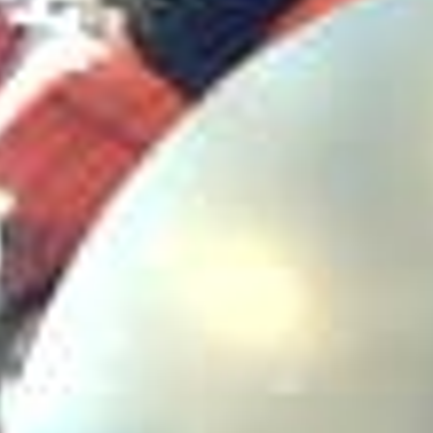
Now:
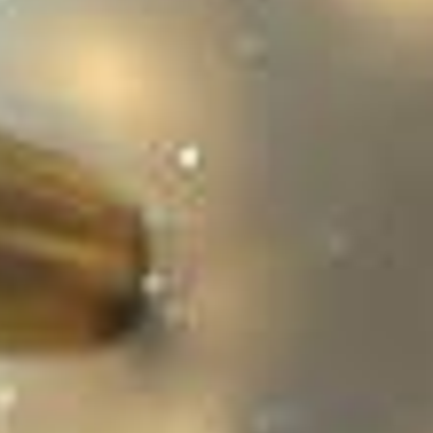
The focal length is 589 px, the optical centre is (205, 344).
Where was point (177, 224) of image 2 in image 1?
out of view
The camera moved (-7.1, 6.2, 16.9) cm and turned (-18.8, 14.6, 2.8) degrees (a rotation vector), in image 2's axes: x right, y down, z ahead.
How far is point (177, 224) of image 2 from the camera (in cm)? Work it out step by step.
Same point in image 1: out of view, so can't triangulate
Depth ≈ 28.0 cm
